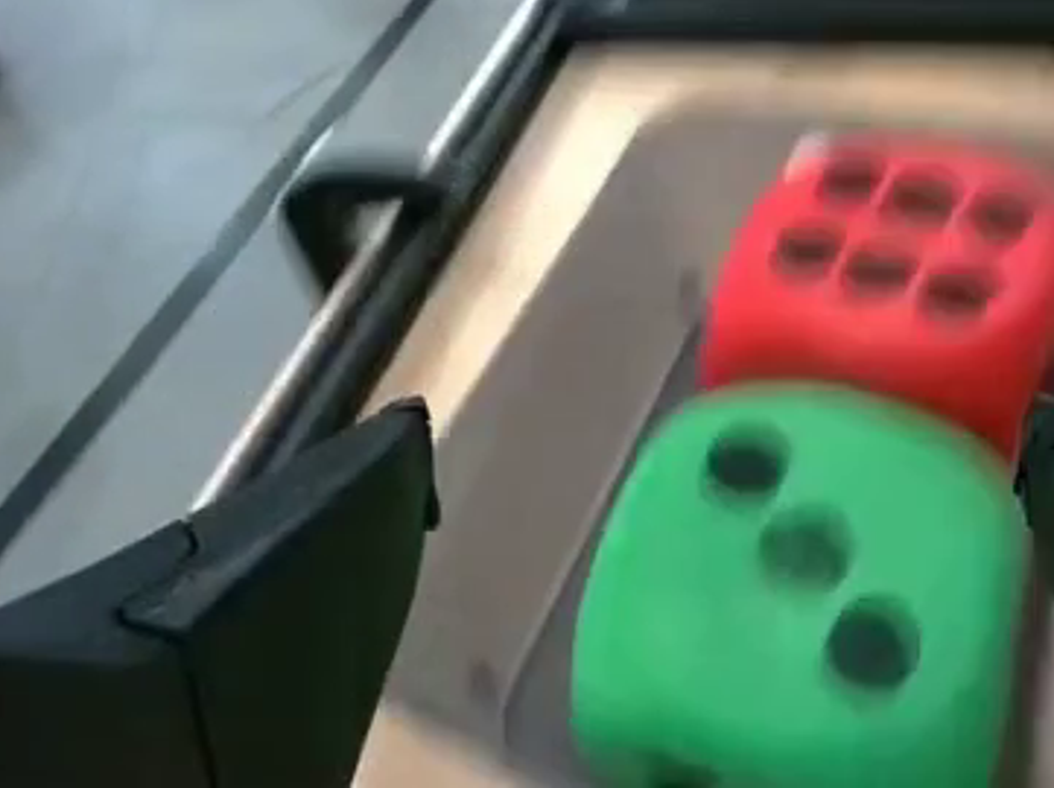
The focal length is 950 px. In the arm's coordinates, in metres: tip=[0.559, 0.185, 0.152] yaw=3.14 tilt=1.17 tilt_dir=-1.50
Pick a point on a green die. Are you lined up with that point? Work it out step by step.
Green die: pixel (798, 588)
Where the gripper would land if lowered vertically: (785, 700)
Gap right in the picture: about 0.005 m
Gap up in the picture: about 0.019 m
Picture right, in the arm's axes = (cos(yaw), sin(yaw)) = (cos(3.14), sin(3.14)) = (-1.000, 0.002)
Picture up, in the arm's axes = (-sin(yaw), cos(yaw)) = (-0.002, -1.000)
Move = gap right * picture right + gap up * picture up = 0.005 * (-1.000, 0.002) + 0.019 * (-0.002, -1.000) = (-0.005, -0.019) m
New position = tip + move = (0.559, 0.185) + (-0.005, -0.019) = (0.554, 0.166) m
Distance to move = sqrt((-0.005)^2 + (-0.019)^2) = 0.01965 m
Lined up (within 0.02 m)? 0.01965 < 0.02, so yes
